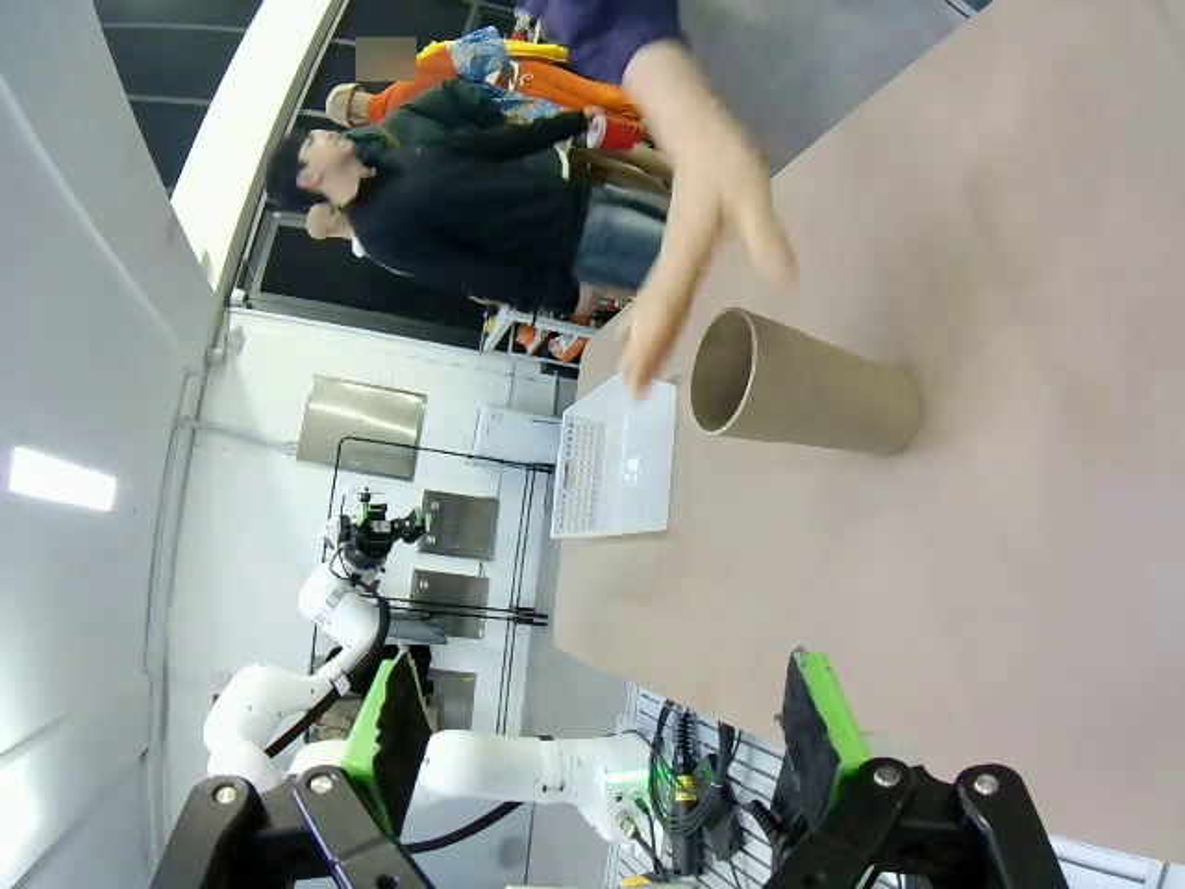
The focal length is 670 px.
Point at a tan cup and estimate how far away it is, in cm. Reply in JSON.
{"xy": [767, 380], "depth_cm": 40.3}
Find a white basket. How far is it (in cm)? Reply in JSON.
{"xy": [615, 436], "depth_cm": 106.2}
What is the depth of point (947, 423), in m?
0.435
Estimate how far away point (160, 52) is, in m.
3.317
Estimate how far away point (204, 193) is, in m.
3.545
